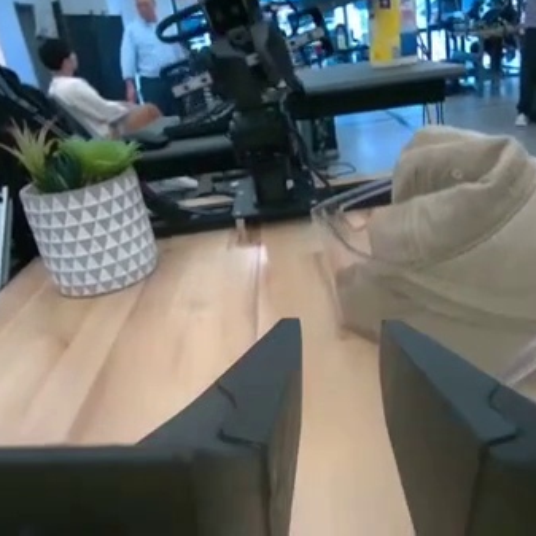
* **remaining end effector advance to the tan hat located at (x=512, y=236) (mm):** 227
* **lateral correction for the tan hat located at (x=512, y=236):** right
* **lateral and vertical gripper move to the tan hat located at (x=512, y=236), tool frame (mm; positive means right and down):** [131, 54]
